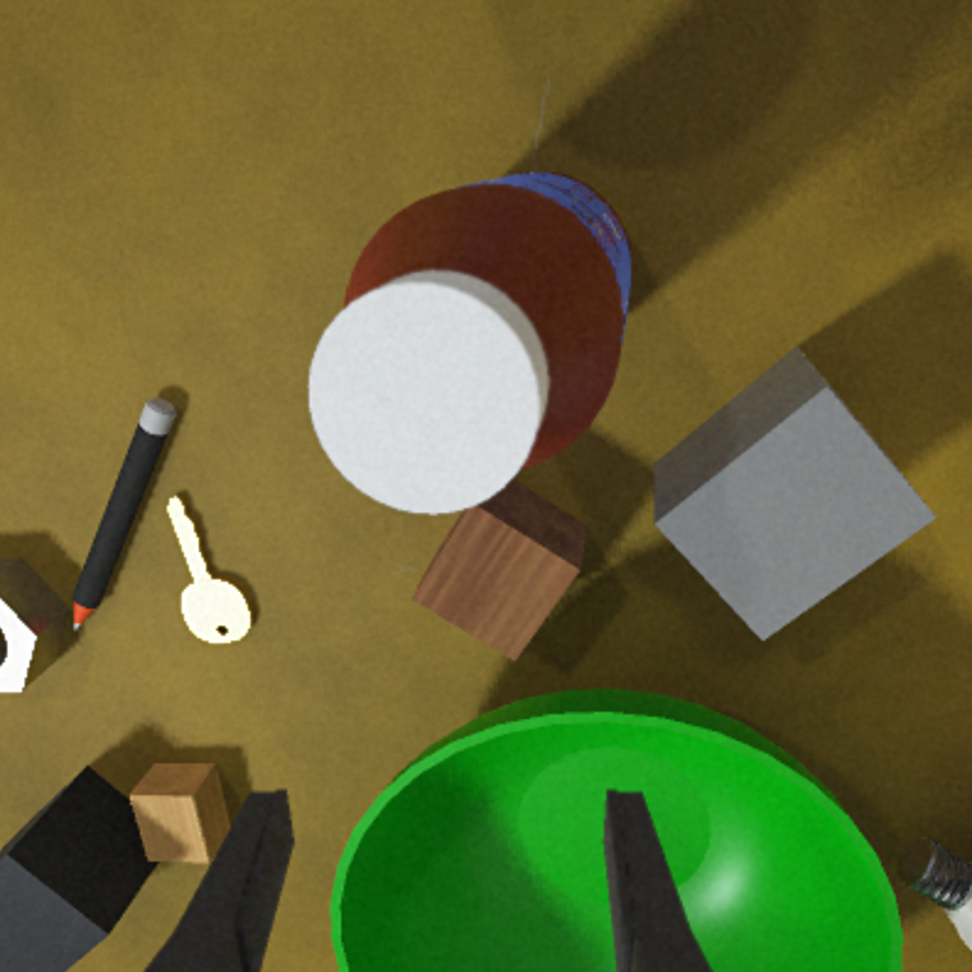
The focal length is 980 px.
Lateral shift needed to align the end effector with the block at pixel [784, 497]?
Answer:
right by 0.074 meters
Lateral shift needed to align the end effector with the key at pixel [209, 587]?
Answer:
left by 0.087 meters
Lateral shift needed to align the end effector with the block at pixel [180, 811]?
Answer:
left by 0.103 meters
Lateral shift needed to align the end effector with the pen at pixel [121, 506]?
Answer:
left by 0.110 meters
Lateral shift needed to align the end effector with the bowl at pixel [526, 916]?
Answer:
right by 0.014 meters
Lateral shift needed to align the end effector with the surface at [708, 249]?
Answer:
right by 0.062 meters
